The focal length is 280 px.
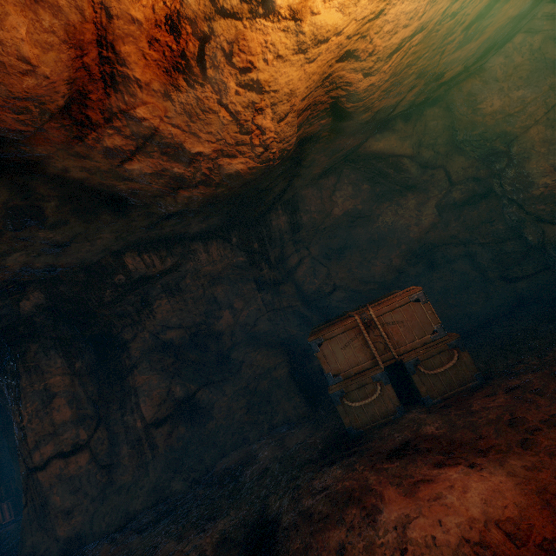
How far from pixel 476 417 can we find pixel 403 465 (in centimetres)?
122

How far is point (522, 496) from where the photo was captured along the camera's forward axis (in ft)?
7.48

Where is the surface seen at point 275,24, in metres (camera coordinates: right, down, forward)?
(-0.02, -2.36, 2.59)

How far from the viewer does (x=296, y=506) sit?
3377 millimetres

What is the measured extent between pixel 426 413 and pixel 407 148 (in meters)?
5.69

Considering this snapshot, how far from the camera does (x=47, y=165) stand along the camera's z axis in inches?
137

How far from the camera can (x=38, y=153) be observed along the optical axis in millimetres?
3240

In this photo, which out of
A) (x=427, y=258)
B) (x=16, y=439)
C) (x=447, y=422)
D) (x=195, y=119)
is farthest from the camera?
(x=427, y=258)

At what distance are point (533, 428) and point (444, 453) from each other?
0.93m

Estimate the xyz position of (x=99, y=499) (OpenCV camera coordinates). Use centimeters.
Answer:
(-345, 429, 538)

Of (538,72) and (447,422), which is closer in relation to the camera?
(447,422)

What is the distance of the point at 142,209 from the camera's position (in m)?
4.98

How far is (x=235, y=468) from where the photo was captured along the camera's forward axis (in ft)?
18.1

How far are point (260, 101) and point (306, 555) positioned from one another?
15.6ft

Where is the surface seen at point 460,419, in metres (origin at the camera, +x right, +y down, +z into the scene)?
(2.39, 1.86, 3.66)

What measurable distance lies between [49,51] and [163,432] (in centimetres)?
702

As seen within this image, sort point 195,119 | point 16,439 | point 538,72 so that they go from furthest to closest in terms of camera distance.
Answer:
point 16,439 > point 538,72 > point 195,119

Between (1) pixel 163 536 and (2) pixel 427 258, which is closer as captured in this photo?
(1) pixel 163 536

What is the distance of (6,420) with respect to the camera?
929 centimetres

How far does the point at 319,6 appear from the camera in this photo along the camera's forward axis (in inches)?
100

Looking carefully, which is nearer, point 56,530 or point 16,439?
point 56,530

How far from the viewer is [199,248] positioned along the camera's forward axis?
24.0 feet

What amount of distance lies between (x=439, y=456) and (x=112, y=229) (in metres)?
6.19
